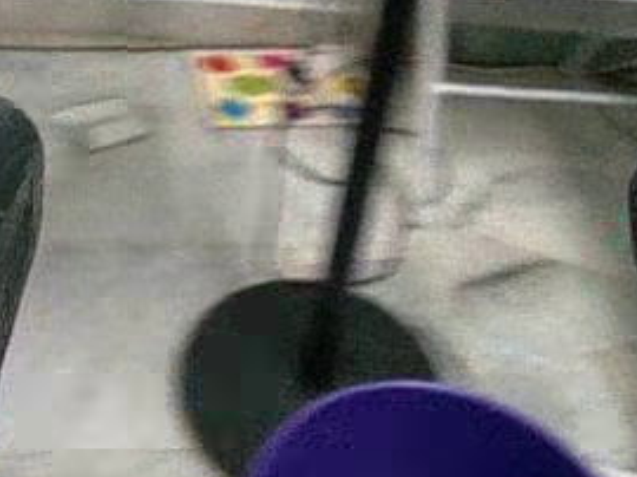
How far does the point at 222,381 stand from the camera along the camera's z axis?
3.299 feet

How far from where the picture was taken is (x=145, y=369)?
3.337 ft

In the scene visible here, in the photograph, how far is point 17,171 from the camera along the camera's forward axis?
0.089 m

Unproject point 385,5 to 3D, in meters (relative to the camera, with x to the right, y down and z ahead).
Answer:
(0.054, -0.188, 0.761)

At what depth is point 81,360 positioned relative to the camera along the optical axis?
1008 millimetres

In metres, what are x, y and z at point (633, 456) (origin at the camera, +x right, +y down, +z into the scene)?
(0.333, 0.228, 1.065)

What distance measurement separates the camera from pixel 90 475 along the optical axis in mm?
928

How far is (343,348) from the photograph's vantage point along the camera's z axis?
3.490 feet

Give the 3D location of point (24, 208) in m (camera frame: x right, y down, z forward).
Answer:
(-0.029, -0.003, 0.094)

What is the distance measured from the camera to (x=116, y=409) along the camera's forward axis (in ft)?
3.212

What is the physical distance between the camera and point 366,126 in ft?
2.723

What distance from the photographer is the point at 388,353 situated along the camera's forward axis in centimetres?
107.1
